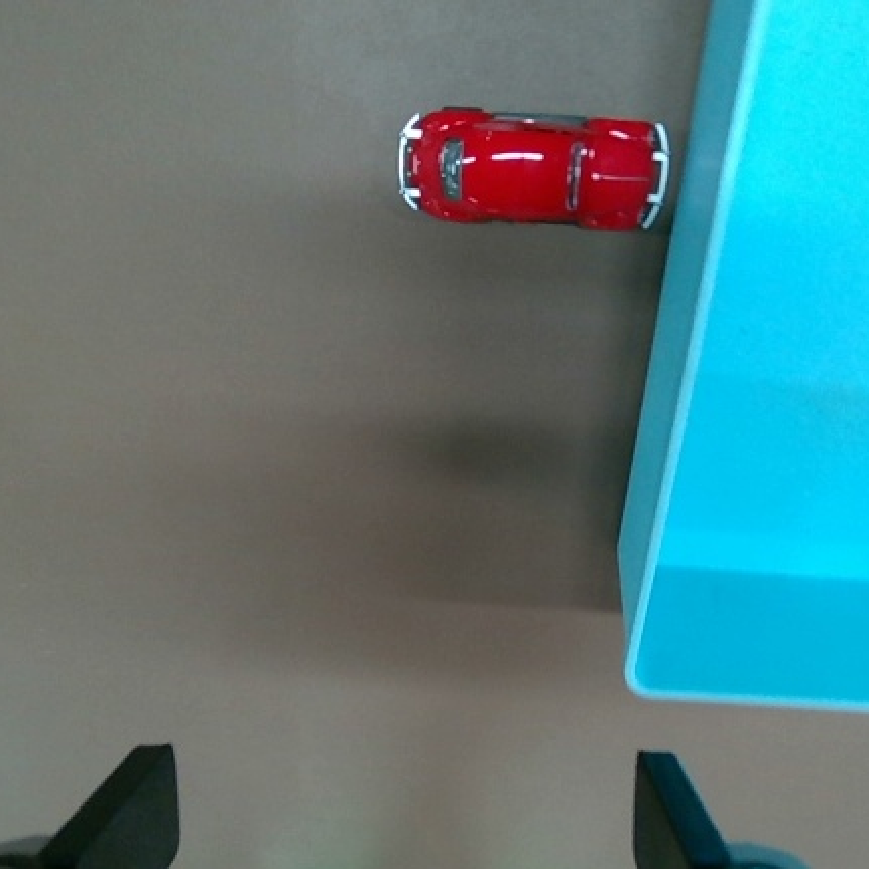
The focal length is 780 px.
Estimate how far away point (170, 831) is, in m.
0.145
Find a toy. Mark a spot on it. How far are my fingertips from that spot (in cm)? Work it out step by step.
Where the fingertips would meet: pixel (413, 771), depth ≈ 16.4 cm
Toy: pixel (533, 168), depth ≈ 32.3 cm
Ahead = object depth − fingertip depth = 32.3 − 16.4 = 15.9 cm
Right of the fingertips ≈ 3.9 cm
Down from the fingertips ≈ -19.2 cm
Total distance = √(ahead² + right² + down²) = √(15.9² + 3.9² + (-19.2)²) = 25.2 cm
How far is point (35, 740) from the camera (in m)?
0.524
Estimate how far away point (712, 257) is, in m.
0.276
